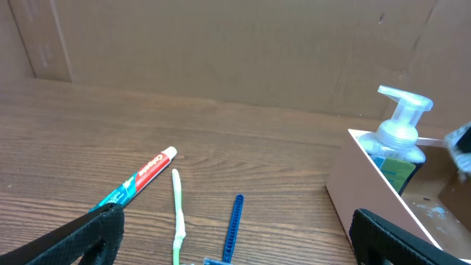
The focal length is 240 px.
Q: How far from the tips of my gripper is the bottle?
Options: 26.5 centimeters | 13.1 centimeters | 6.5 centimeters
A: 26.5 centimeters
